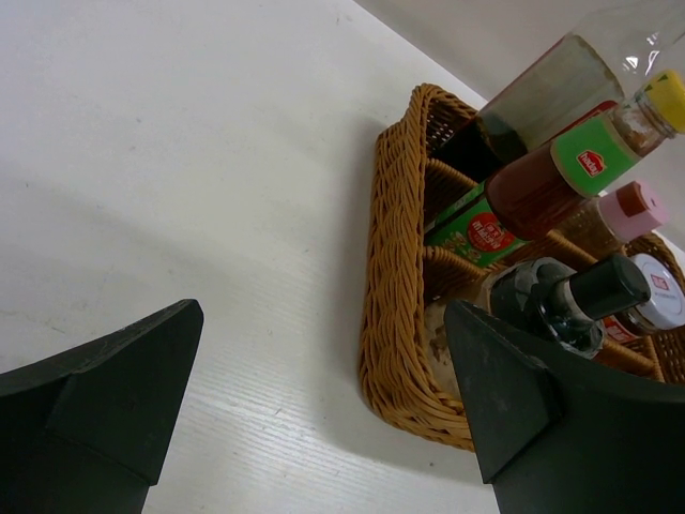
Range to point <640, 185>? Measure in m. 0.371 meters.
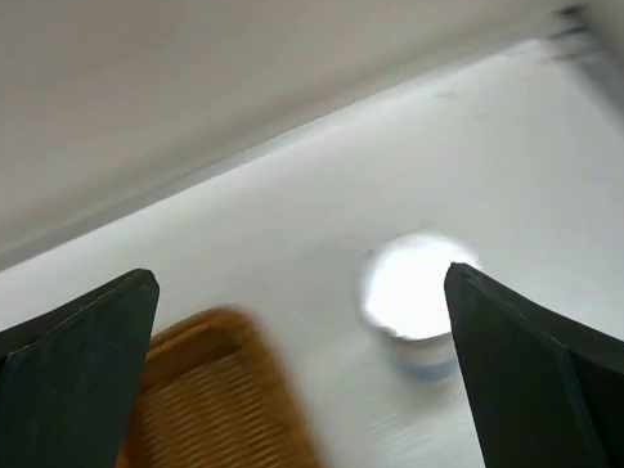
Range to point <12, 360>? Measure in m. 0.083 meters.
